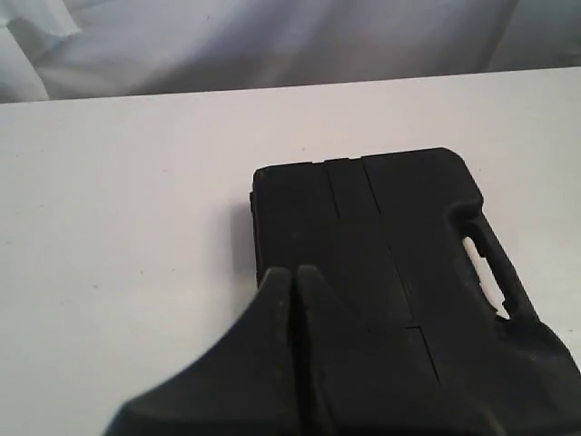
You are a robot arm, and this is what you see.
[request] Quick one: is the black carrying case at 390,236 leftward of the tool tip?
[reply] no
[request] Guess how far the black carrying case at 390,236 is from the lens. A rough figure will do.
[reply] It's 39 centimetres away.
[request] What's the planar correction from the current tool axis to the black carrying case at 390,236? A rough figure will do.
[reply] Move 9 centimetres to the right and 10 centimetres down.
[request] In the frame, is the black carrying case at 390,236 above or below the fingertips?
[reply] The black carrying case at 390,236 appears above the fingertips in the frame.
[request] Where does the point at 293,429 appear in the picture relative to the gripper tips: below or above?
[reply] The point at 293,429 appears below the gripper tips in the picture.
